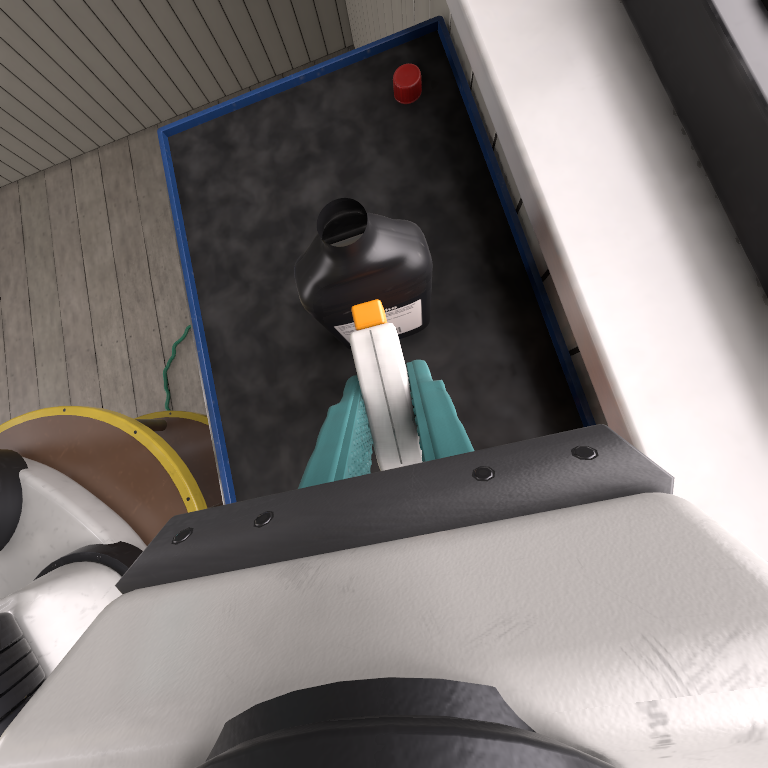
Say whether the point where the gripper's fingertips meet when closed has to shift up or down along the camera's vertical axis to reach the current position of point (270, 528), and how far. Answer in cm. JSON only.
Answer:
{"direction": "down", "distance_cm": 3.0}

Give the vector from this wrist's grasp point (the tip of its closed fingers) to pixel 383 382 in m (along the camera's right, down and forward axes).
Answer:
(-0.004, -0.002, -0.036)

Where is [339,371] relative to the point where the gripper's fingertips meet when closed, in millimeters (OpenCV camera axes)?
(-62, -18, 224)

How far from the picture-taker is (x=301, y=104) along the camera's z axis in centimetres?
46.7

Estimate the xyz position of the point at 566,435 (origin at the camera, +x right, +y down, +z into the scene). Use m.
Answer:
(0.041, 0.012, 0.070)

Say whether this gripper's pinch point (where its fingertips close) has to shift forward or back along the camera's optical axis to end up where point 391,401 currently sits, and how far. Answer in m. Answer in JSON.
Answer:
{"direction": "back", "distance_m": 0.036}

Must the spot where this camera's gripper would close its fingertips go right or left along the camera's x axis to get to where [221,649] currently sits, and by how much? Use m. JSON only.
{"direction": "left", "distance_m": 0.028}

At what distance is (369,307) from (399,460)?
0.255 feet

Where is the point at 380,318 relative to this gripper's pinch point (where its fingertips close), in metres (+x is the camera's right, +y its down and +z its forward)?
(-0.005, -0.034, -0.029)

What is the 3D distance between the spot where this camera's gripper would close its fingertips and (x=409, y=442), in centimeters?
4.7

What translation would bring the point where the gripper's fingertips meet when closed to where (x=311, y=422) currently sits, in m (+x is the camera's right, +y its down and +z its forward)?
(-0.099, 0.049, 0.221)

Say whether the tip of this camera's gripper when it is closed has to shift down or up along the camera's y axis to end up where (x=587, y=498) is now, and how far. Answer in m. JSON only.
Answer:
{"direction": "down", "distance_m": 0.019}

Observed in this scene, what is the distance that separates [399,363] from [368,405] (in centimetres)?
2.5

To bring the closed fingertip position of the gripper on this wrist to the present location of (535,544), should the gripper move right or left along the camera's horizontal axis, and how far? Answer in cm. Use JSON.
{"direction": "right", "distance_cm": 2.0}

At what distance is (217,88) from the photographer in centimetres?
163.3

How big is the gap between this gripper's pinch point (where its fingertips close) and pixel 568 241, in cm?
20.8

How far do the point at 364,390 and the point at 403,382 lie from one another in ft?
0.064

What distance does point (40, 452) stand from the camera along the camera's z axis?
1.731 feet

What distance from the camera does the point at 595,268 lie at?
0.255 metres

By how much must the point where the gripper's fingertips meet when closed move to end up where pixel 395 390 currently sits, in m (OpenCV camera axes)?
(0.002, 0.002, -0.035)
